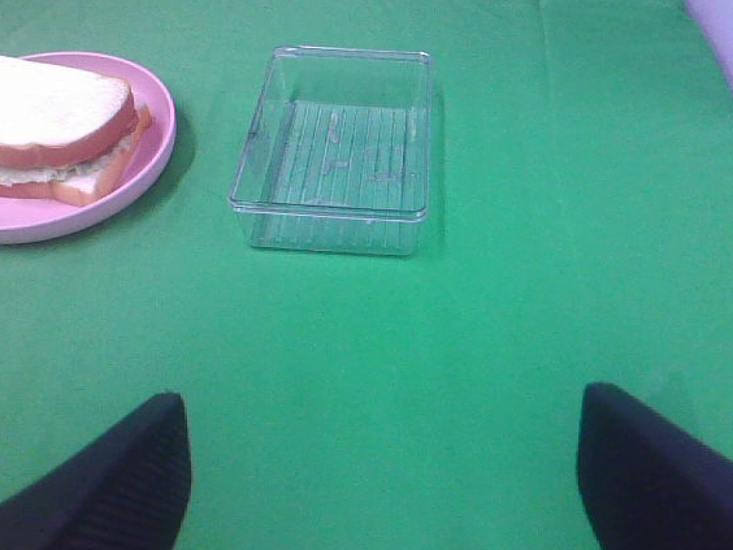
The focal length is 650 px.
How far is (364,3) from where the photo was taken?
2.249 ft

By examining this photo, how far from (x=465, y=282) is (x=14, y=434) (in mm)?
291

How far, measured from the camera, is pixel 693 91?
609 millimetres

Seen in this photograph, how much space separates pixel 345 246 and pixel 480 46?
0.312m

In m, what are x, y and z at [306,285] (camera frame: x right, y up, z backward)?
(-0.042, -0.007, -0.447)

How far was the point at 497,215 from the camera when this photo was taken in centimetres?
49.7

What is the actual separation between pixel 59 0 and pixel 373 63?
34.4cm

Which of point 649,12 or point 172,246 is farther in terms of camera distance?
point 649,12

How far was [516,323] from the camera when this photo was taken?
43.4 centimetres

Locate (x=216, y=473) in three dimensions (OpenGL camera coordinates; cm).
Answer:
(-8.2, -10.9, -36.3)

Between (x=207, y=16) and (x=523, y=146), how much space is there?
345 mm

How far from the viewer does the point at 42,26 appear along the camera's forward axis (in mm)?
632

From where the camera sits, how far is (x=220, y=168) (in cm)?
51.8

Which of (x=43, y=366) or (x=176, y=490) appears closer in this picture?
(x=176, y=490)

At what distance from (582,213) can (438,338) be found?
0.169 m

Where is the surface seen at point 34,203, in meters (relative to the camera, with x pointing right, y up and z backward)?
(-0.239, 0.052, -0.476)

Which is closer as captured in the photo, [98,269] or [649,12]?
[98,269]

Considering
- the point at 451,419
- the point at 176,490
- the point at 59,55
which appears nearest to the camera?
the point at 176,490

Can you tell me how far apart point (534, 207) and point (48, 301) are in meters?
0.352

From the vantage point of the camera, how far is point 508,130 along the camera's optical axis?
1.849 ft

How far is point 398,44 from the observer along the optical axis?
2.102 ft

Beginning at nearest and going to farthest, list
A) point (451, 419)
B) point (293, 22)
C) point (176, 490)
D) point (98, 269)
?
point (176, 490) < point (451, 419) < point (98, 269) < point (293, 22)

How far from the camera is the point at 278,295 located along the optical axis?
44.1 centimetres
